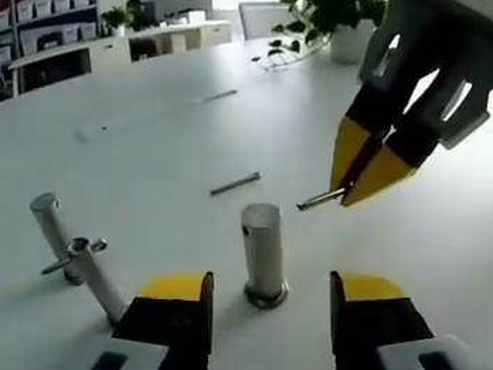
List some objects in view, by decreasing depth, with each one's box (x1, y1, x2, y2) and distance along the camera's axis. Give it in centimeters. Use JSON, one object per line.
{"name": "green potted plant", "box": [101, 6, 135, 35], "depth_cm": 268.1}
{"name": "white desk", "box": [8, 21, 231, 96], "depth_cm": 238.5}
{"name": "gray mesh chair", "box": [239, 1, 296, 40], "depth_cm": 162.8}
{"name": "metal cylinder", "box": [241, 203, 289, 309], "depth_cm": 15.3}
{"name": "metal cylinder", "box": [30, 193, 82, 285], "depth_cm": 14.1}
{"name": "metal cylinder", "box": [69, 238, 126, 326], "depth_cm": 11.7}

